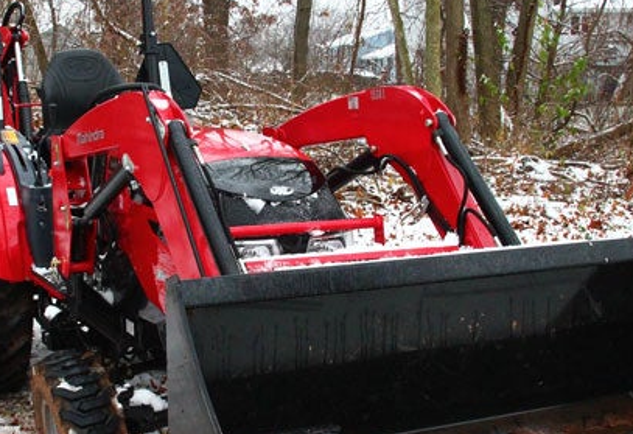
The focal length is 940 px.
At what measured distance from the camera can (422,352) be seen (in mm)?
3363

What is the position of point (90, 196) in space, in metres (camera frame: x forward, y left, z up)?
(4.61, 1.11, 0.10)

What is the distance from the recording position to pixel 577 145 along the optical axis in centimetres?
1313

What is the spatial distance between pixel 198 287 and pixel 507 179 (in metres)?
8.92

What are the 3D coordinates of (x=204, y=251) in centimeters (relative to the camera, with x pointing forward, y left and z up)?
(325, 39, -12)

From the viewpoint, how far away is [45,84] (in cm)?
526

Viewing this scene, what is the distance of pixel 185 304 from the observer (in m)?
2.85

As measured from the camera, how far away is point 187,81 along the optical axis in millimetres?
5409

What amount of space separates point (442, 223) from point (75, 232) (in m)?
1.68

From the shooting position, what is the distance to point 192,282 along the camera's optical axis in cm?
286

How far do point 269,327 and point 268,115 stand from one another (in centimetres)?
935

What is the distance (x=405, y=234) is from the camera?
31.0 feet

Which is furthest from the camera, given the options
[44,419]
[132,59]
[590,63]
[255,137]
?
[590,63]

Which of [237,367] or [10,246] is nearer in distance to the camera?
[237,367]

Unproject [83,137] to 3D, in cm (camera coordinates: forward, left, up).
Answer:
(411, 102, 35)

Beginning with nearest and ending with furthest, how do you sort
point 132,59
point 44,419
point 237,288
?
point 237,288 → point 44,419 → point 132,59

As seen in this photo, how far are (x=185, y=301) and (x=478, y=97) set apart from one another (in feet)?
37.0

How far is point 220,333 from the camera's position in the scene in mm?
3093

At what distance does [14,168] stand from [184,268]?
5.48 feet

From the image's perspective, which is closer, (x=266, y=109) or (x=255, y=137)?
(x=255, y=137)

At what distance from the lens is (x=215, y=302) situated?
2887mm

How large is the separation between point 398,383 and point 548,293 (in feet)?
2.16

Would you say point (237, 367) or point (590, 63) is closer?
point (237, 367)
